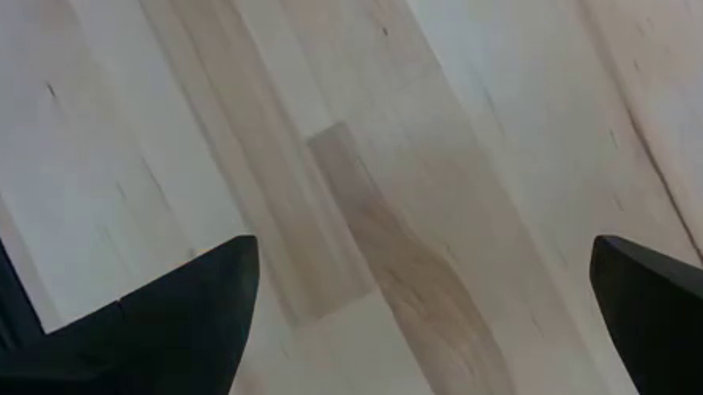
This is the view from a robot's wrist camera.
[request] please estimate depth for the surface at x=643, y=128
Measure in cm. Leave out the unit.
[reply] 13.6
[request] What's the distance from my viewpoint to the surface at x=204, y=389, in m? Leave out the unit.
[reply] 0.085
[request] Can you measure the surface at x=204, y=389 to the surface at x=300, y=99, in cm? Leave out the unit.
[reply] 9.0
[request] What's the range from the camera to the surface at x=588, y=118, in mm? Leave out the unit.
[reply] 138
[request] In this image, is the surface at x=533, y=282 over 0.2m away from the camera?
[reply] No.
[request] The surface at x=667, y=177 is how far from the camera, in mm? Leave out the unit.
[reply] 135
